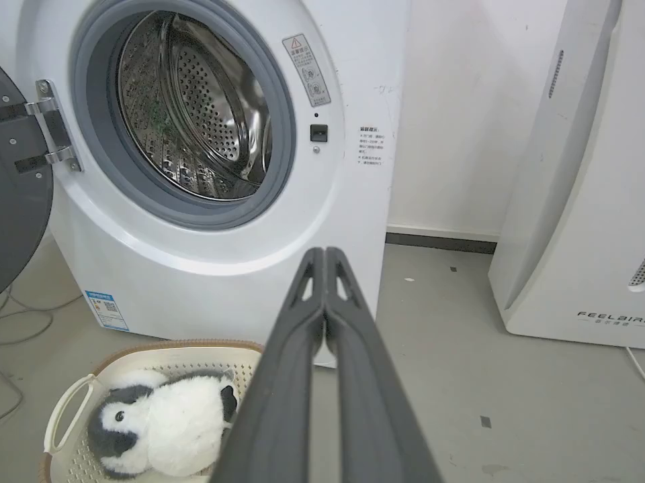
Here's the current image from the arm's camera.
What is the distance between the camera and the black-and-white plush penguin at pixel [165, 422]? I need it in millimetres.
~463 millimetres
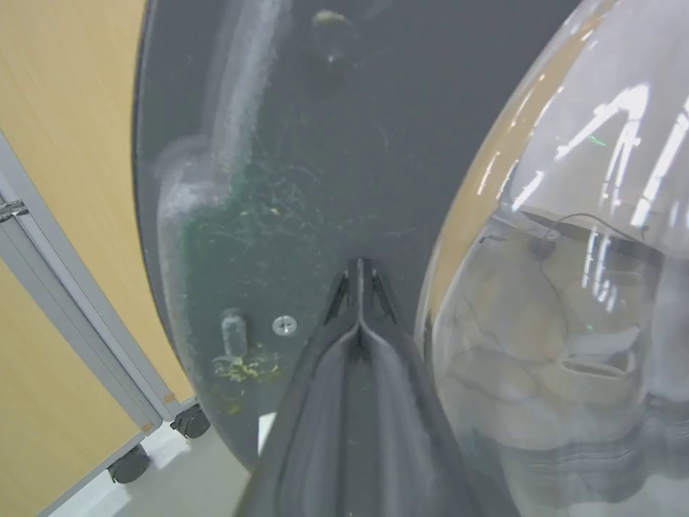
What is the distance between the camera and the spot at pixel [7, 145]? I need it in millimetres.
~381 millimetres
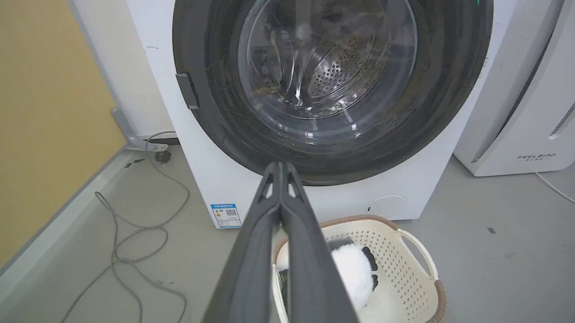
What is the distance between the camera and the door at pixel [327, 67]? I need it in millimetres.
~422 millimetres
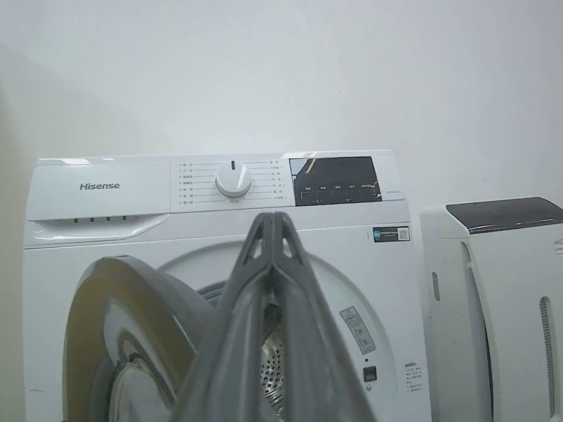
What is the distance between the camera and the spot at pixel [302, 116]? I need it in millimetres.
~986 millimetres
